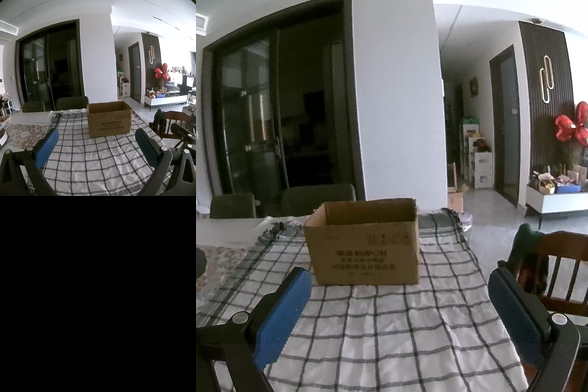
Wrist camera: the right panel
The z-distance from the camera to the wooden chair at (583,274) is 1.3 m.
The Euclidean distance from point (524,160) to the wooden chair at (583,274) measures 1.5 m.
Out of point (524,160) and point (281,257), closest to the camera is point (281,257).
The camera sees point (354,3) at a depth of 1.3 m.
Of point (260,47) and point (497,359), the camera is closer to point (497,359).
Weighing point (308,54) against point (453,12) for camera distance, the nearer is point (308,54).
